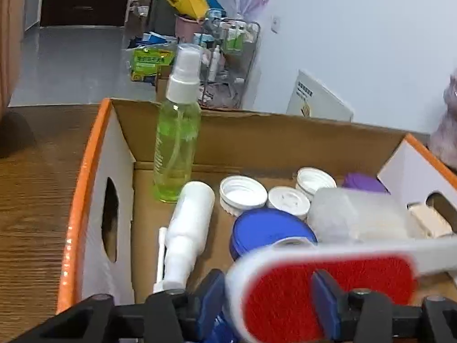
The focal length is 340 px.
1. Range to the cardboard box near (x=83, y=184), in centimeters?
Approximately 16.2 centimeters.
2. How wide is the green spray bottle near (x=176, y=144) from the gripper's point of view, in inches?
Around 1.3 inches across.
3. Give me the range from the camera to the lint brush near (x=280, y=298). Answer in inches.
Approximately 6.0 inches.
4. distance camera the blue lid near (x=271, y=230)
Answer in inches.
Estimated at 10.3 inches.
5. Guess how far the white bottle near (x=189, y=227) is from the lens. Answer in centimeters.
I'd say 22.3 centimeters.
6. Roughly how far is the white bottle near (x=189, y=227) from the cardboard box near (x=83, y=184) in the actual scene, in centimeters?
Looks like 8.1 centimeters.
